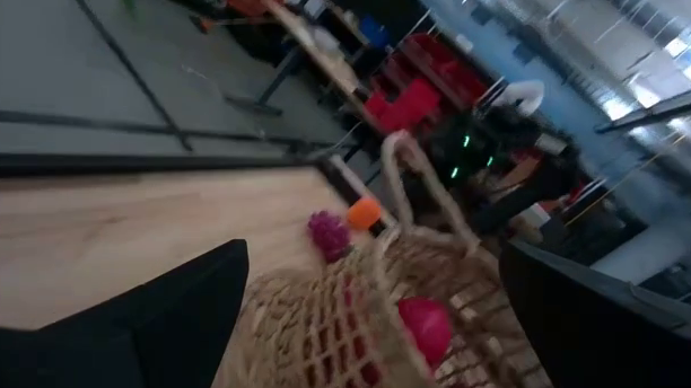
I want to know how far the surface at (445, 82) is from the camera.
That's 4.27 m.
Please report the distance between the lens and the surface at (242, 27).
About 4.44 m from the camera.
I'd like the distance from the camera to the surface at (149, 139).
Approximately 2.11 m.
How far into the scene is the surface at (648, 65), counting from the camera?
Its depth is about 3.74 m.
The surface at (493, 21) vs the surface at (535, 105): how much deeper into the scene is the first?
Approximately 2.42 m.
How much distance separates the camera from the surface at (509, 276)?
Around 0.10 m.
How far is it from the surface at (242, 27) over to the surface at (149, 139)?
About 2.90 m.
